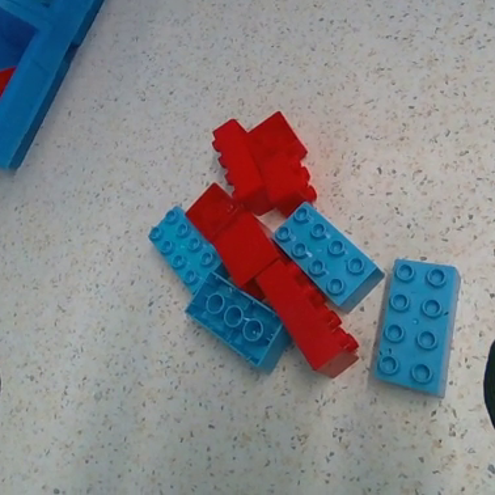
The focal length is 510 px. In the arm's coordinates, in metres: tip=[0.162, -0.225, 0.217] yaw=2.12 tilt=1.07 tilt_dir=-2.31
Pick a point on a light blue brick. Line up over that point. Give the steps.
Light blue brick: pixel (333, 262)
Spot straight below the gripper: (435, 438)
Offset right in the image ≈ -0.037 m
Offset up in the image ≈ 0.091 m
Image right, in the arm's axes = (cos(yaw), sin(yaw)) = (cos(2.12), sin(2.12)) = (-0.522, 0.853)
Image up, in the arm's axes = (-sin(yaw), cos(yaw)) = (-0.853, -0.522)
Move = offset right · image right + offset up · image up = -0.037 · (-0.522, 0.853) + 0.091 · (-0.853, -0.522) = (-0.058, -0.079) m
Target = tip + move = (0.162, -0.225) + (-0.058, -0.079) = (0.104, -0.304) m
Distance to move = √((-0.058)² + (-0.079)²) = 0.098 m
Lined up before moving (within 0.02 m)? 0.098 ≥ 0.02, so no
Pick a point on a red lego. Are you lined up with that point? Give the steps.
Red lego: pixel (328, 347)
Spot straight below the gripper: (435, 438)
Offset right in the image ≈ -0.041 m
Offset up in the image ≈ 0.042 m
Image right, in the arm's axes = (cos(yaw), sin(yaw)) = (cos(2.12), sin(2.12)) = (-0.522, 0.853)
Image up, in the arm's axes = (-sin(yaw), cos(yaw)) = (-0.853, -0.522)
Move = offset right · image right + offset up · image up = -0.041 · (-0.522, 0.853) + 0.042 · (-0.853, -0.522) = (-0.014, -0.057) m
Target = tip + move = (0.162, -0.225) + (-0.014, -0.057) = (0.148, -0.282) m
Distance to move = √((-0.014)² + (-0.057)²) = 0.059 m
Lined up (within 0.02 m)? 0.059 ≥ 0.02, so no
